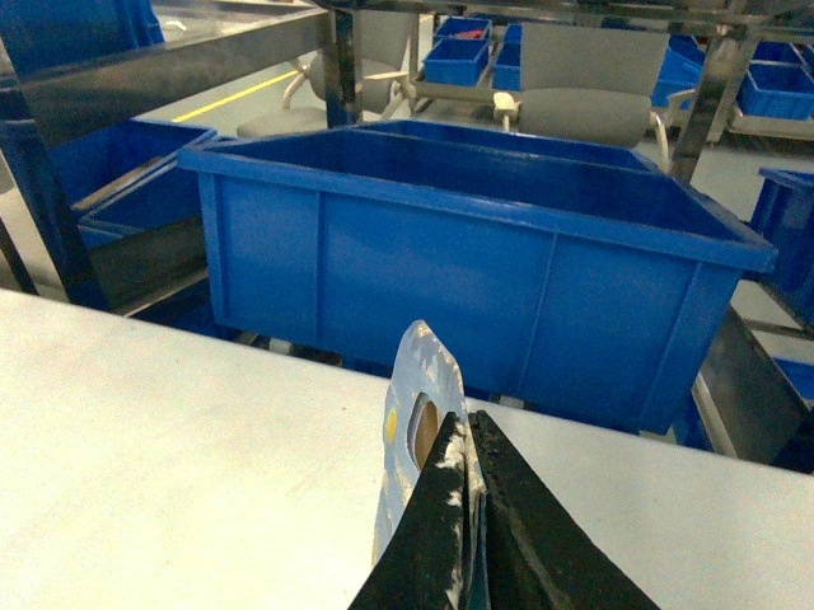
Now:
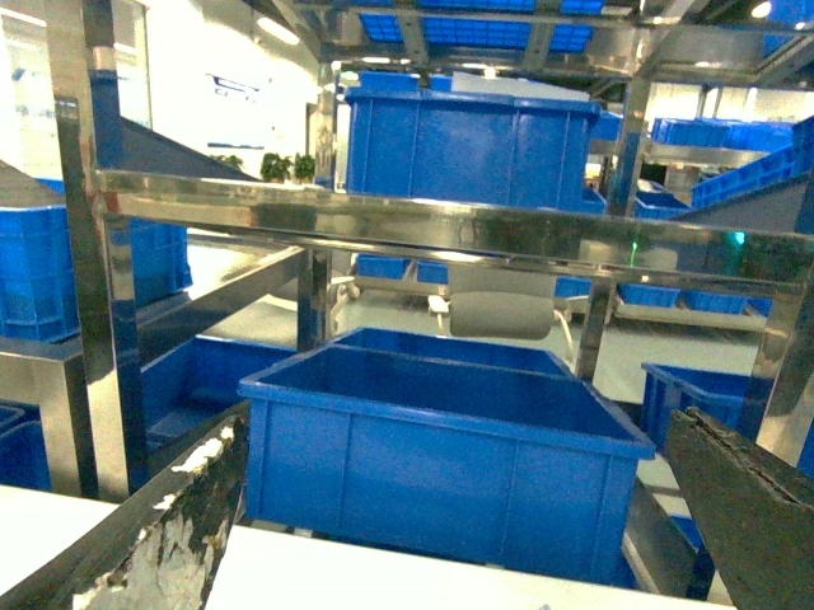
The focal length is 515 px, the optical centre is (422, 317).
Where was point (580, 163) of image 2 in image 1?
out of view
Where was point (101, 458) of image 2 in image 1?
[17, 238]
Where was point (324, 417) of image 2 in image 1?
[287, 195]
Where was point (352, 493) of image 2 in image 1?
[332, 298]
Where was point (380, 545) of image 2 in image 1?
[372, 364]
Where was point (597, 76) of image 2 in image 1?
out of view
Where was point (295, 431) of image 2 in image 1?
[253, 214]
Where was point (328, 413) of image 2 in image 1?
[291, 189]
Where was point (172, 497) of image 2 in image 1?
on the gripper
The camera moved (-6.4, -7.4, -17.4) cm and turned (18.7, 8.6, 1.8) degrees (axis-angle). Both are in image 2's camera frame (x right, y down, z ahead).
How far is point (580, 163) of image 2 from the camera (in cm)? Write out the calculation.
In image 1: out of view, so can't triangulate
Estimated depth ~ 68.9 cm
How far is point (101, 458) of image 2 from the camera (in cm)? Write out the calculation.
In image 1: (17, 238)
Lens distortion: small
With the camera's turn undone = (17, 238) rotated by (-18.7, -8.6, -1.8) degrees = (-130, 425)
Parallax in x = -130 - 101 = -231 px
Pixels from centre = -130 - 422 = -552 px
Depth = (focal length * move right - pixels from centre * move ahead) / parallax = (515 * (-6.4) - (-552) * (-17.4)) / (-231) = (-3296 - 9604.8) / (-231) = -12900.8 / (-231) = 55.8 cm
